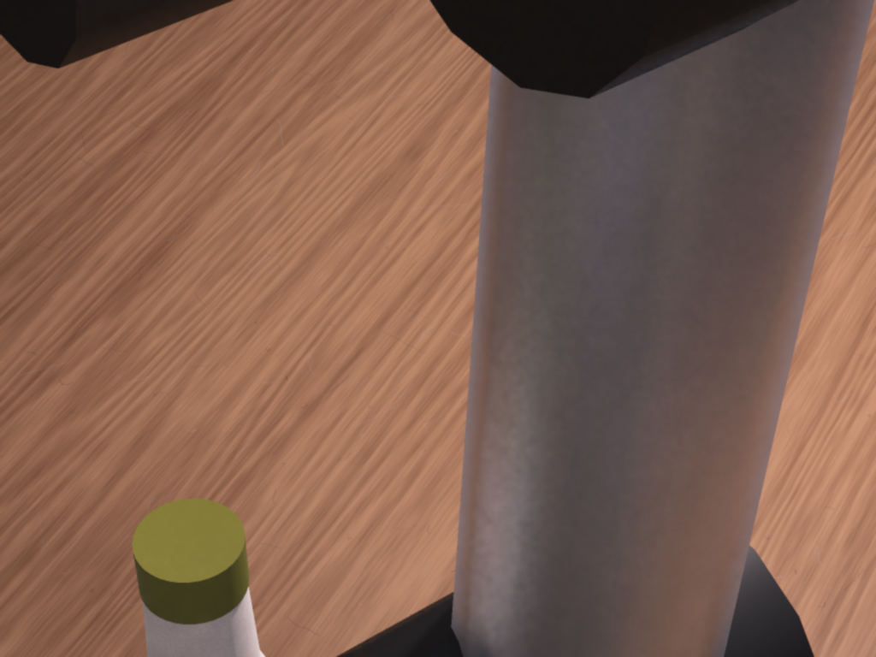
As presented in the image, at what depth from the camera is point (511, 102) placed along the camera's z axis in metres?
0.466

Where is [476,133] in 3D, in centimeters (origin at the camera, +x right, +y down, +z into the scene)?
(1.9, -9.8, 108.4)

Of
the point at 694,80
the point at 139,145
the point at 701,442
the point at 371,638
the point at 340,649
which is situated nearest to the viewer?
the point at 694,80

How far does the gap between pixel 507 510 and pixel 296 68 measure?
607mm

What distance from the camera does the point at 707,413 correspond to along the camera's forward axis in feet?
1.673

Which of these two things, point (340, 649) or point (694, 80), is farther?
point (340, 649)

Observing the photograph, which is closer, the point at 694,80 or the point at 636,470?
the point at 694,80

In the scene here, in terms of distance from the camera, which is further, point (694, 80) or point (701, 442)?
point (701, 442)

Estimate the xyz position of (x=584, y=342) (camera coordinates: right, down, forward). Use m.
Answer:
(0.034, 0.003, 0.494)

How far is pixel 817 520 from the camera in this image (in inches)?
34.97

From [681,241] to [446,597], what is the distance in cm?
23.2

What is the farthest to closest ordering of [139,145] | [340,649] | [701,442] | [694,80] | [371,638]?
[139,145], [340,649], [371,638], [701,442], [694,80]

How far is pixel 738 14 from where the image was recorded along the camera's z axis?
1.301 feet

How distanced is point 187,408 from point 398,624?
0.989ft

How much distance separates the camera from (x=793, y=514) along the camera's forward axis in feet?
2.923

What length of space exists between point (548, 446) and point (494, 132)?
84 millimetres

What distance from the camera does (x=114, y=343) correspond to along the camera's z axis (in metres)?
0.971

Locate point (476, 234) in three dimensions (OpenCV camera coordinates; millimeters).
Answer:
(18, -45, 1025)

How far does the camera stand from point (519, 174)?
477 mm

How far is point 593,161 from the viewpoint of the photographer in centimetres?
45.6

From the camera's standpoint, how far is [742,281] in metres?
0.479

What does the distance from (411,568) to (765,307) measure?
0.403 metres

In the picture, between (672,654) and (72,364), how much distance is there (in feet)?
1.465
